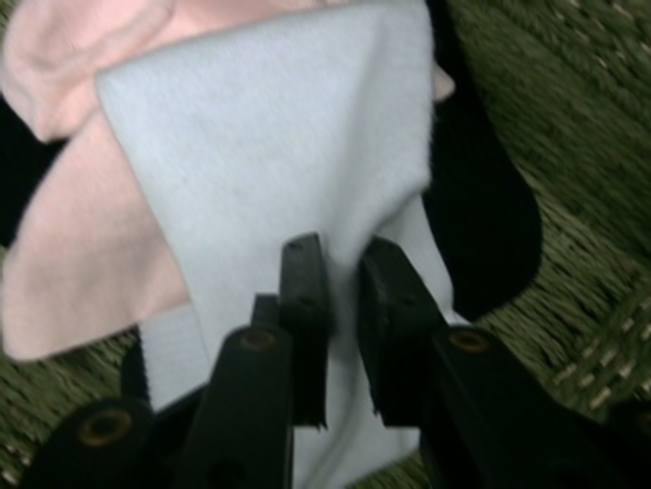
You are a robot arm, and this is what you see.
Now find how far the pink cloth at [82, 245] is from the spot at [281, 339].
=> About 100 mm.
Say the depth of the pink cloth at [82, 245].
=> About 140 mm.
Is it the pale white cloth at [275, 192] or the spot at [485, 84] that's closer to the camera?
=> The pale white cloth at [275, 192].
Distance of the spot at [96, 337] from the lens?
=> About 155 mm.
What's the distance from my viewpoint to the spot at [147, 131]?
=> About 111 mm.
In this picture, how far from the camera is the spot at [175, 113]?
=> About 110 mm.
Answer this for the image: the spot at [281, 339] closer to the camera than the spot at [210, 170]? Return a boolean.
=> True
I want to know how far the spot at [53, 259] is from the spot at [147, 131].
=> About 62 mm.
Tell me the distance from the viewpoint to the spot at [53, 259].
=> About 139 mm.
